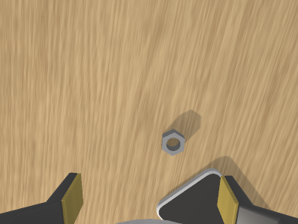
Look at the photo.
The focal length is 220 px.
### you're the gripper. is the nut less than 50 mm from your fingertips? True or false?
False.

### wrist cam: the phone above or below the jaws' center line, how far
Down 70 mm.

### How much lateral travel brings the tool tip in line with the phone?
Right 50 mm.

